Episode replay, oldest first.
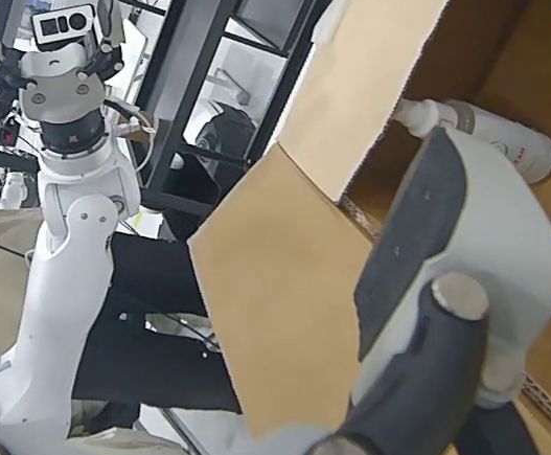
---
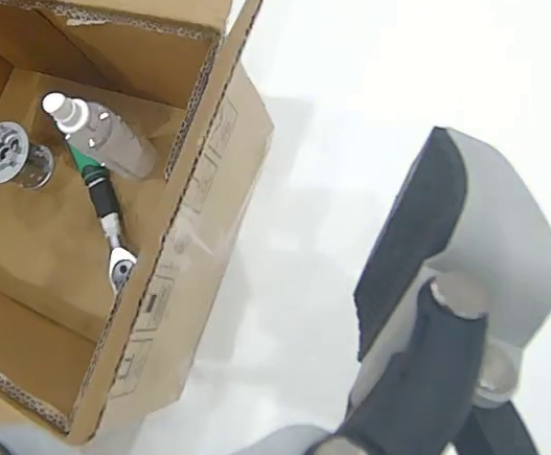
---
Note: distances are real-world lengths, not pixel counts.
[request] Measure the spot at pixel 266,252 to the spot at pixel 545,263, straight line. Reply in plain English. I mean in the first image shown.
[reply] Just about 0.30 m.
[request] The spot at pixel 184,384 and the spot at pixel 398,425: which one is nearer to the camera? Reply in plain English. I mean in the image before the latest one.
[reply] It looks like the spot at pixel 398,425 is nearer.
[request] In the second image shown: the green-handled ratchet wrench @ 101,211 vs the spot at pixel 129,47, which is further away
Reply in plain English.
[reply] I'd go with the green-handled ratchet wrench @ 101,211.
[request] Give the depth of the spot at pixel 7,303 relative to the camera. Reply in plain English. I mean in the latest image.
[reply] 0.44 m, roughly.
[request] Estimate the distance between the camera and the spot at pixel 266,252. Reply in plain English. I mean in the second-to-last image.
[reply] The camera is 0.38 m from the spot at pixel 266,252.
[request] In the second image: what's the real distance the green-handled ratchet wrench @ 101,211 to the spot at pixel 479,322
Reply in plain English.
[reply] approx 0.39 m
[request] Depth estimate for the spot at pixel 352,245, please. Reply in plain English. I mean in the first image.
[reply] Estimated at 0.33 m.
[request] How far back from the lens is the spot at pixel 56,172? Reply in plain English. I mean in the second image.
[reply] It's 0.46 m away.
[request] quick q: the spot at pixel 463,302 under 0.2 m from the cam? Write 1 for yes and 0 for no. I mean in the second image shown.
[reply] 1
